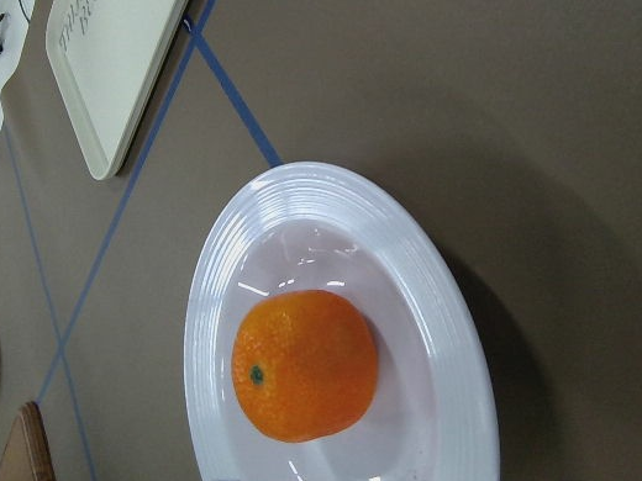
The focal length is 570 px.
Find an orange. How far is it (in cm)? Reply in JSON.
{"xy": [304, 354], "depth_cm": 24.1}
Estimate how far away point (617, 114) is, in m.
0.209
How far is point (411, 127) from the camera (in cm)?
27.9
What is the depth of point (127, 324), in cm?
50.1
